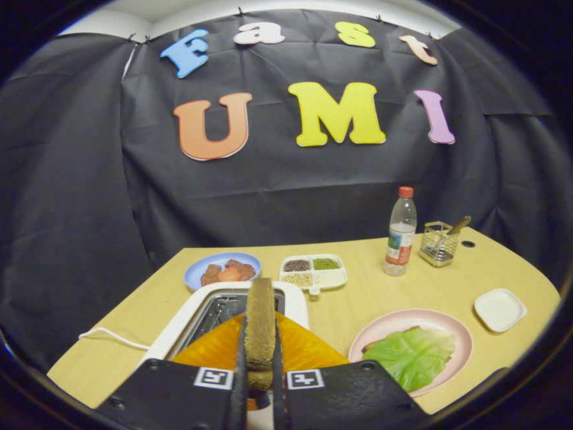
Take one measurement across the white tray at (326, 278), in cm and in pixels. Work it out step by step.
True span ~ 16.4 cm
Opposite edges: (279, 274), (347, 274)
Apparent span = 347 - 279 = 68 px
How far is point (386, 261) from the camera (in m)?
0.447
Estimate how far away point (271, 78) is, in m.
0.654
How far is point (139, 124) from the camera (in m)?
0.667
